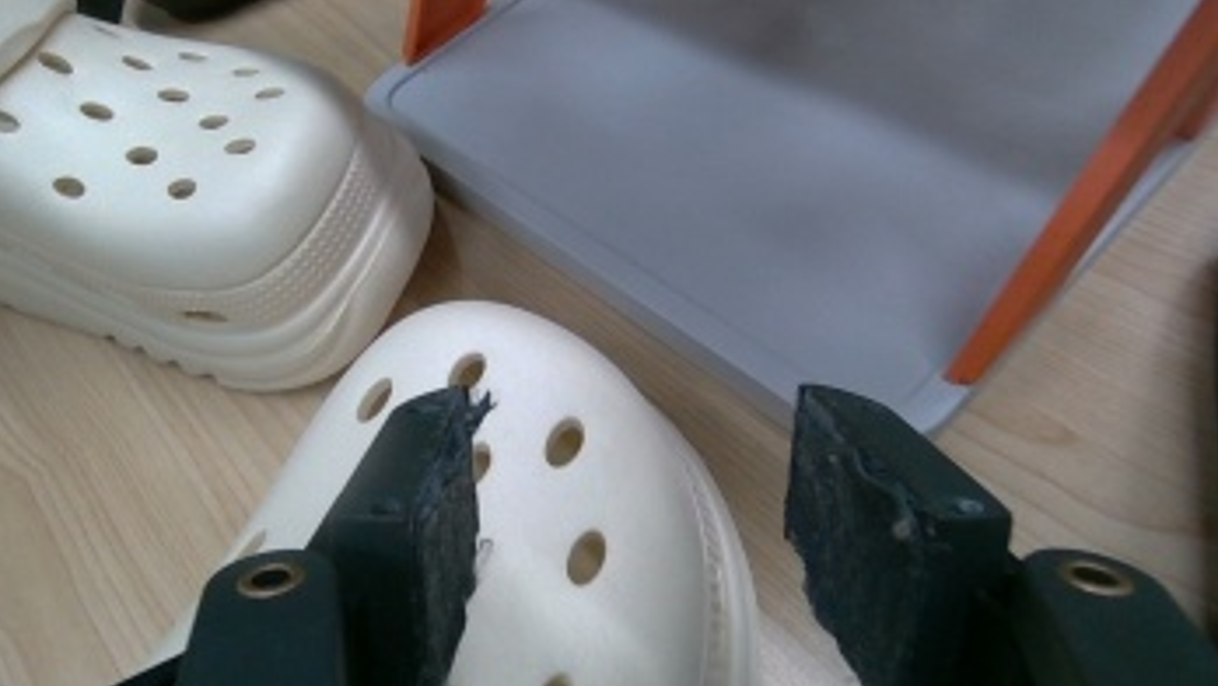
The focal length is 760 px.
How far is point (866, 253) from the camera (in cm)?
21.4
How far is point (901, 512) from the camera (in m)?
0.07
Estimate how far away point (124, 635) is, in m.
0.20
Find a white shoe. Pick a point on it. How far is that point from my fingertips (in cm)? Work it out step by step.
Where the fingertips would meet: at (632, 450), depth: about 11.2 cm
White shoe: at (124, 180), depth: about 20.2 cm
Forward = object depth - fingertip depth = 20.2 - 11.2 = 9.0 cm
Right of the fingertips: about -12.9 cm
Down from the fingertips: about -6.7 cm
Total distance = sqrt(forward^2 + right^2 + down^2) = sqrt(9.0^2 + (-12.9)^2 + (-6.7)^2) = 17.1 cm
